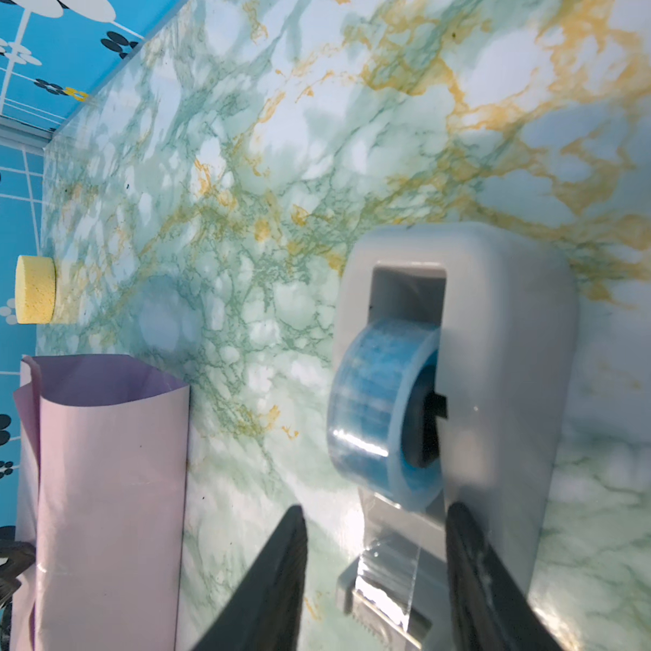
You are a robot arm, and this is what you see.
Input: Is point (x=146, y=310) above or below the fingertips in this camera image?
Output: above
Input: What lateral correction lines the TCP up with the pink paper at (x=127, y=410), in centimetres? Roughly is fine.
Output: 15 cm to the left
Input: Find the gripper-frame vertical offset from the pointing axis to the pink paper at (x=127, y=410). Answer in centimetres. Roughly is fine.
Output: 6 cm down
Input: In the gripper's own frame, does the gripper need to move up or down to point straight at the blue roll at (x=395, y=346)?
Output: up
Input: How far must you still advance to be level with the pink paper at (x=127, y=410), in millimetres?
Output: 114 mm
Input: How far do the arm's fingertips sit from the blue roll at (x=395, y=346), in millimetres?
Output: 45 mm
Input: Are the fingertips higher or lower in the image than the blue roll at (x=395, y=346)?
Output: lower
